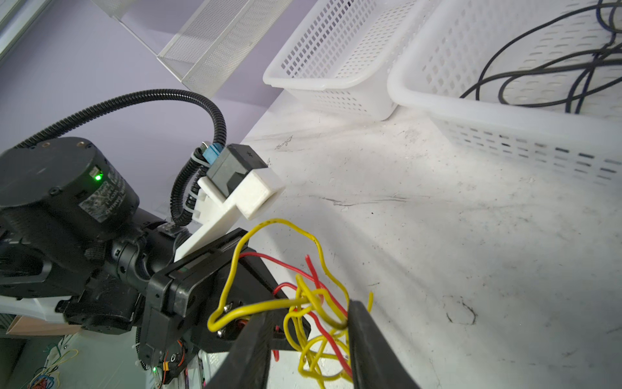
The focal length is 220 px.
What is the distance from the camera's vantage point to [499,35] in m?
0.23

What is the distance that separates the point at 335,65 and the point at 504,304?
44.6 cm

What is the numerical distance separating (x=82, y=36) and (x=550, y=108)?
2.273 feet

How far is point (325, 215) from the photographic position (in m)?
0.30

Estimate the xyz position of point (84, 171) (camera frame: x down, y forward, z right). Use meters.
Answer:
(-0.010, 0.137, -0.140)

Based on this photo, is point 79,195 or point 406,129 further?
point 406,129

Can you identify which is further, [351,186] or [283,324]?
[351,186]

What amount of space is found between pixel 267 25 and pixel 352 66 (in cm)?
18.2

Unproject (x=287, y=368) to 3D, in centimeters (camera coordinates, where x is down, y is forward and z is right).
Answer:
(18.1, 23.3, -2.1)

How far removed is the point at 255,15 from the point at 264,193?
0.39m

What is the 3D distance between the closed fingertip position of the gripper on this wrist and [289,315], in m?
0.08

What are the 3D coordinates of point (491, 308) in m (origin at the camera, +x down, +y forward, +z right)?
(0.087, 0.168, 0.142)

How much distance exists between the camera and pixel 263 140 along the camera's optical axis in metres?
0.51

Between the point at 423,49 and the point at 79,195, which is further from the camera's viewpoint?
the point at 423,49

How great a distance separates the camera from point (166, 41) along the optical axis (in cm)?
45.4

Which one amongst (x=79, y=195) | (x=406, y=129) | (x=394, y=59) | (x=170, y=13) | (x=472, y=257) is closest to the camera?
(x=79, y=195)

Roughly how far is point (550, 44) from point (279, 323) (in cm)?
37.2

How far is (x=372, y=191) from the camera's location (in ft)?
0.91

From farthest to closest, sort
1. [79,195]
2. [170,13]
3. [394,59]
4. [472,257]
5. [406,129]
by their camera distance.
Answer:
[170,13]
[406,129]
[394,59]
[472,257]
[79,195]

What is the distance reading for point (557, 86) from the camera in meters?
0.21

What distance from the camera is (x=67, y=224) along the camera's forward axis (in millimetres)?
139

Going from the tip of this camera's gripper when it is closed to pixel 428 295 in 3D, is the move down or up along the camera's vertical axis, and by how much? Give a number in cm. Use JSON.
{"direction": "down", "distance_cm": 3.9}

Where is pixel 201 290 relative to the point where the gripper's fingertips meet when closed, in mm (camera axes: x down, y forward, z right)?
(14, 52, -70)

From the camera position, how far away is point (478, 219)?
20.0 centimetres

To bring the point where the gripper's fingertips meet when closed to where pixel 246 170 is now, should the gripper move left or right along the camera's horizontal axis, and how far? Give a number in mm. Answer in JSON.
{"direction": "left", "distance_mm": 40}

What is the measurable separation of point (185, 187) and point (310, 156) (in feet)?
0.75

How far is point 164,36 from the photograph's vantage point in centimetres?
44.9
